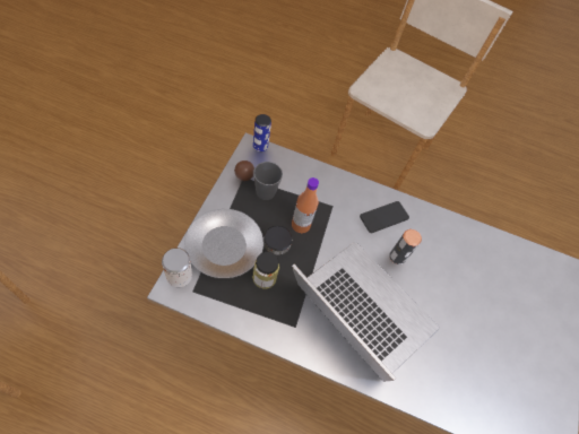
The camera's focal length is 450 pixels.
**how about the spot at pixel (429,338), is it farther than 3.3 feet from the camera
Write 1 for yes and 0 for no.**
1

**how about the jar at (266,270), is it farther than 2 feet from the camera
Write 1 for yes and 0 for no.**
1

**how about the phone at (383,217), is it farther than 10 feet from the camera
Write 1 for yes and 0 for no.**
0

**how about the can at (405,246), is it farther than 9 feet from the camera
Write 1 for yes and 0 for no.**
0

